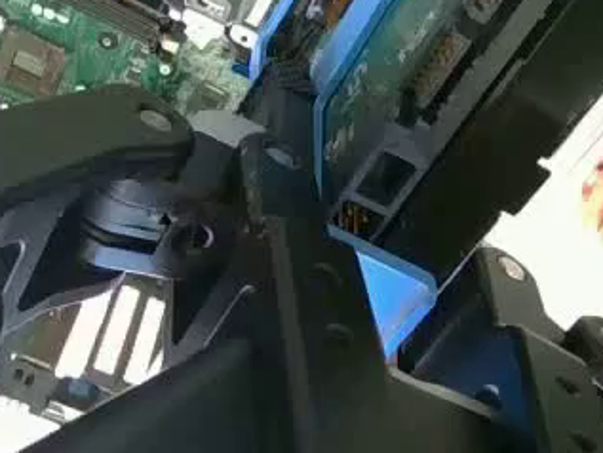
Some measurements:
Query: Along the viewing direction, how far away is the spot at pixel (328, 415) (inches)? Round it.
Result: 3 inches
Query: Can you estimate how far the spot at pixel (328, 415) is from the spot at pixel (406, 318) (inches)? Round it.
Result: 2 inches
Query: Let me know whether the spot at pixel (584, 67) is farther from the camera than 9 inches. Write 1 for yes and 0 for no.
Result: 0
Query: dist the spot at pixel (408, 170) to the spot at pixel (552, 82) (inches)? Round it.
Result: 1 inch
